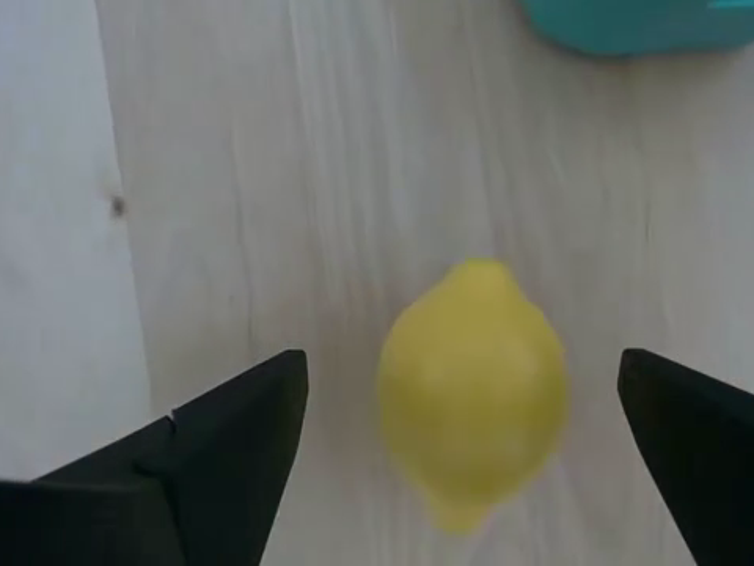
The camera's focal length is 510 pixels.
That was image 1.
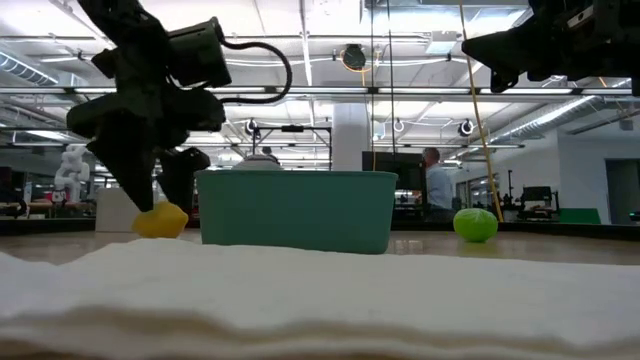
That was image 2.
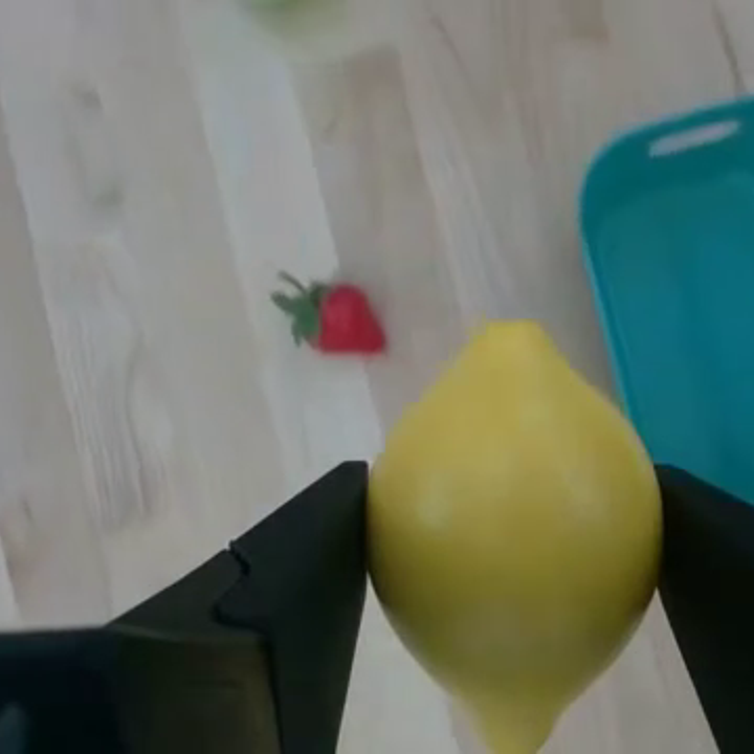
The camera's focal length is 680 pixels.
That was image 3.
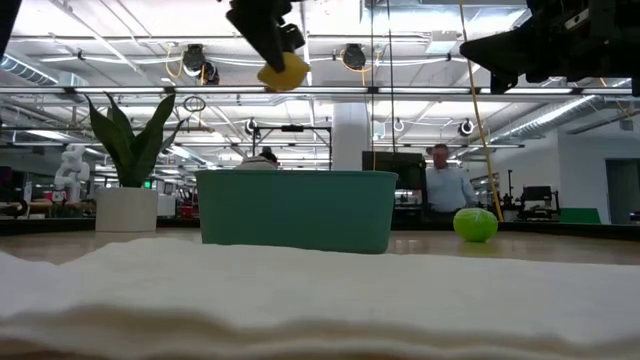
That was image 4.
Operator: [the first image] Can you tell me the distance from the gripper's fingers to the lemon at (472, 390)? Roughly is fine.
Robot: 10 millimetres
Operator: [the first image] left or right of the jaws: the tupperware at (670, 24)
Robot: right
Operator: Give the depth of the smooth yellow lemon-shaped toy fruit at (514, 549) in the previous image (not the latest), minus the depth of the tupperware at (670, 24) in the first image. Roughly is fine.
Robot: -36 millimetres
